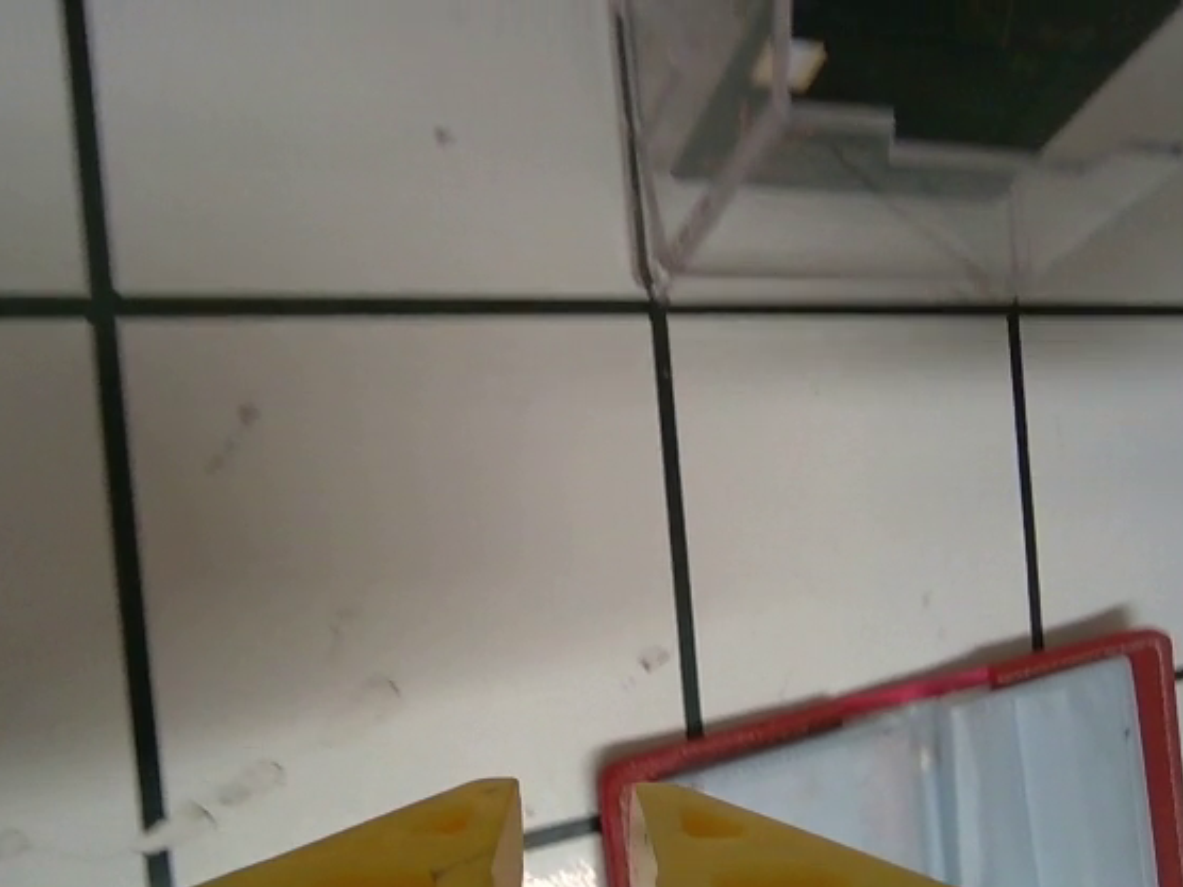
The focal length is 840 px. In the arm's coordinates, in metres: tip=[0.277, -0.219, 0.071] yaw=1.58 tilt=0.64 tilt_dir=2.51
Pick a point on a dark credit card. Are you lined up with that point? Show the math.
Dark credit card: pixel (973, 64)
Where the gripper would land if lowered vertically: (433, 719)
Gap right in the image ≈ 0.093 m
Gap up in the image ≈ 0.122 m
Image right, in the arm's axes = (cos(yaw), sin(yaw)) = (cos(1.58), sin(1.58)) = (-0.009, 1.000)
Image up, in the arm's axes = (-sin(yaw), cos(yaw)) = (-1.000, -0.009)
Move = gap right · image right + gap up · image up = 0.093 · (-0.009, 1.000) + 0.122 · (-1.000, -0.009) = (-0.123, 0.092) m
New position = tip + move = (0.277, -0.219) + (-0.123, 0.092) = (0.154, -0.127) m
Distance to move = √((-0.123)² + 0.092²) = 0.154 m
Lined up (within 0.02 m)? 0.154 ≥ 0.02, so no
